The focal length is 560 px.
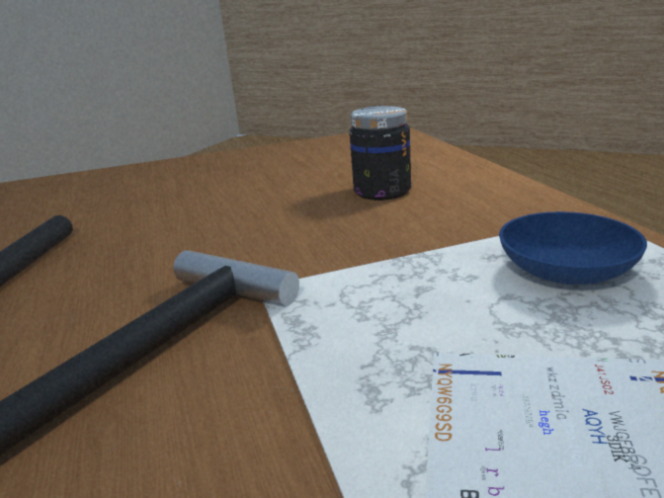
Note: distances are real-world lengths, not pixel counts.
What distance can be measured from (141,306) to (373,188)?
0.961 ft

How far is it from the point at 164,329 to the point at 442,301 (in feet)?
0.66

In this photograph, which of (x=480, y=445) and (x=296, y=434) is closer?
(x=480, y=445)

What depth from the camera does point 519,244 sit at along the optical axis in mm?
480

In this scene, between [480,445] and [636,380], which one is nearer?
[480,445]

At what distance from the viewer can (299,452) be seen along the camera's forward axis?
304mm

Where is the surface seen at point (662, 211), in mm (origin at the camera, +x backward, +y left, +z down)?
(-2520, -1541, -173)

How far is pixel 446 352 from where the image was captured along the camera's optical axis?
367 millimetres

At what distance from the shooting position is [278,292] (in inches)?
16.94

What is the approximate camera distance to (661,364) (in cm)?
33.3

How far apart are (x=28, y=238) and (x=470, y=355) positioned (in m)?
0.44

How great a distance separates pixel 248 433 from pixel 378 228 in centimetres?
30.2

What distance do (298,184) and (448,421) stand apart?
0.48 meters

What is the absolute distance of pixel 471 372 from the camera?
345 mm

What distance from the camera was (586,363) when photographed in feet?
1.12

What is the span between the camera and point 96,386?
0.36 metres

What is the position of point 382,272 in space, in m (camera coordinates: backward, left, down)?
(-0.482, -0.044, 0.020)

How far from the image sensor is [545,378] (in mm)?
332

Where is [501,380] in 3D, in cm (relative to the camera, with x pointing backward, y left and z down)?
(-33.5, -10.3, 8.0)

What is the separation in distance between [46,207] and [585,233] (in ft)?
2.08
